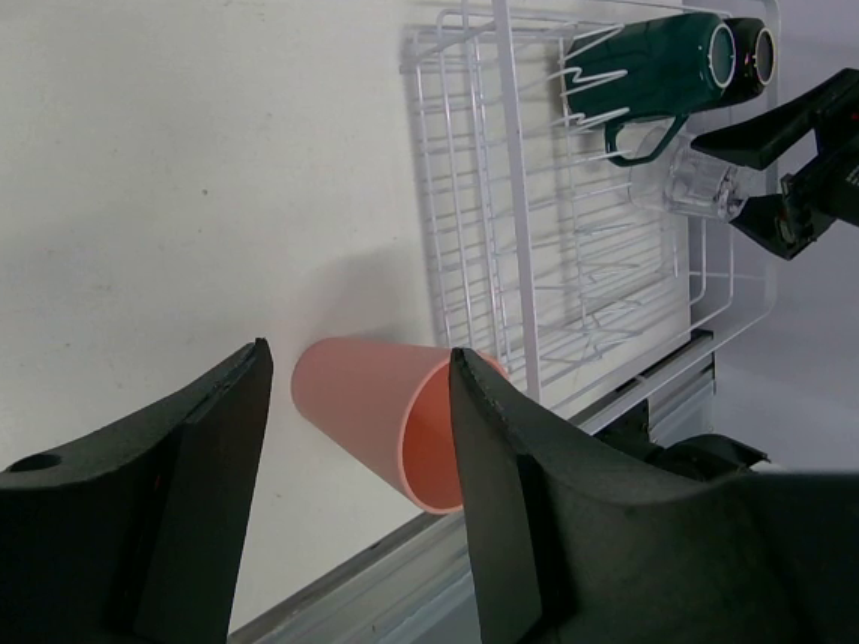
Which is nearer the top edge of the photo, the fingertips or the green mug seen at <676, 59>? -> the green mug seen at <676, 59>
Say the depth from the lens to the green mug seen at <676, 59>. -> approximately 44.0 centimeters
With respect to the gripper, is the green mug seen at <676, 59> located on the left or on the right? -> right
